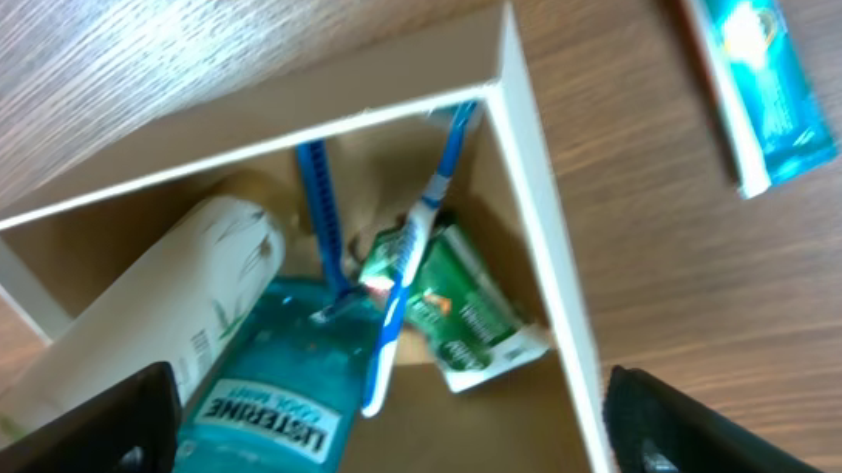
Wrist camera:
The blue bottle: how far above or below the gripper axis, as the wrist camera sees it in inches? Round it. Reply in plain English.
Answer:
Approximately 4 inches down.
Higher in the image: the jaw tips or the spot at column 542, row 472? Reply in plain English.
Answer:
In the image, the jaw tips appear higher than the spot at column 542, row 472.
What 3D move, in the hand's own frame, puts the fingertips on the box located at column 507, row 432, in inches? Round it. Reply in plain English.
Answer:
The hand-frame displacement from the fingertips to the box located at column 507, row 432 is 2 inches to the right, 5 inches down and 4 inches forward.
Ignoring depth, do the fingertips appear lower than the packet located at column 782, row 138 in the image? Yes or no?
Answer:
Yes.
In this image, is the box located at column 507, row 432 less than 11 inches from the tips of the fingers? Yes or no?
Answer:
Yes.
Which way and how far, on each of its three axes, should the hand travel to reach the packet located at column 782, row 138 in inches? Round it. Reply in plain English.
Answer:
6 inches to the right, 1 inch up and 4 inches forward.
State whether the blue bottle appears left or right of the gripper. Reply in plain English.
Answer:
Left.
